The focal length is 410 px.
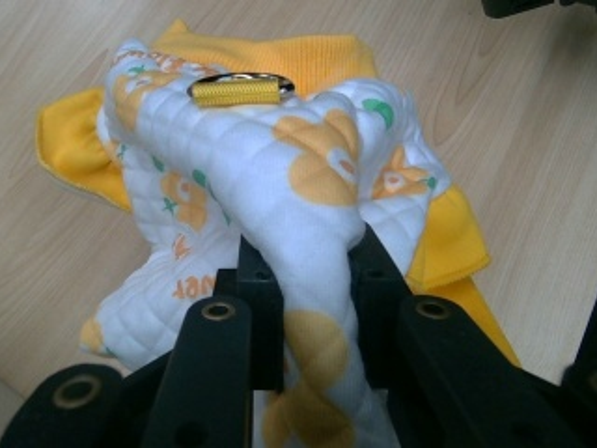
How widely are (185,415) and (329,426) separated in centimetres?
4.0

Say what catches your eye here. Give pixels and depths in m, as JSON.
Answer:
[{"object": "white quilted cloth", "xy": [305, 187], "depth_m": 0.088}]

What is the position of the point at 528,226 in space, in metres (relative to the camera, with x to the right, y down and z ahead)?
(0.157, 0.002, 0.292)

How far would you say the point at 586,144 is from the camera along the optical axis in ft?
1.019

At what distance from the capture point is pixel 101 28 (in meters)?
0.333

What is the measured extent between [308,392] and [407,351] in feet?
0.074

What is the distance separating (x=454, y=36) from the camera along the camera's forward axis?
336mm

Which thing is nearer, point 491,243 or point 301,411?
point 301,411

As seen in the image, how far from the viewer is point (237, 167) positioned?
0.090 meters

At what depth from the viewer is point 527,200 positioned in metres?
0.298

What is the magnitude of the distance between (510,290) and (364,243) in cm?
22.6

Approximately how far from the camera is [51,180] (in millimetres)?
294

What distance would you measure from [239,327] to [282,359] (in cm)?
1.9

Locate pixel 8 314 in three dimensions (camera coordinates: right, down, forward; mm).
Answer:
(-203, 64, 265)

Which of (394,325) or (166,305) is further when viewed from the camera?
(166,305)

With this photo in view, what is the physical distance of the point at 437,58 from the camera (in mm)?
330

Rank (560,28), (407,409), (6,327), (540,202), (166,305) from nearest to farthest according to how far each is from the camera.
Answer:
(407,409) < (166,305) < (6,327) < (540,202) < (560,28)

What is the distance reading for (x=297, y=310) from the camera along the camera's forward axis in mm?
81
